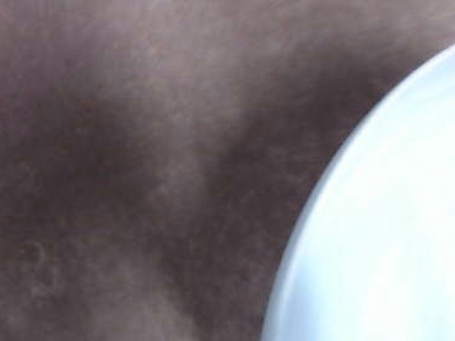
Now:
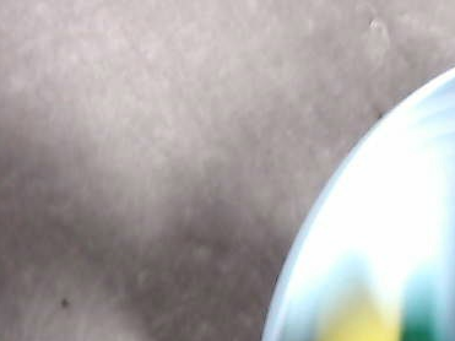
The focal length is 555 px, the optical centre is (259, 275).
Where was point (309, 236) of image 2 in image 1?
moved
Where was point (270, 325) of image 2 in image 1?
moved
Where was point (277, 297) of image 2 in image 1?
moved
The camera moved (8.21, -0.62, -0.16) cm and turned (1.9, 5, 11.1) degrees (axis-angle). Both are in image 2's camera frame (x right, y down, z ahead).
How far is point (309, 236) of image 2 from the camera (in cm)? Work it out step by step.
In image 1: it moved, so can't triangulate
Estimated depth ≈ 12.9 cm
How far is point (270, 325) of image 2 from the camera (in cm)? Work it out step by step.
In image 1: it moved, so can't triangulate
Estimated depth ≈ 11.9 cm
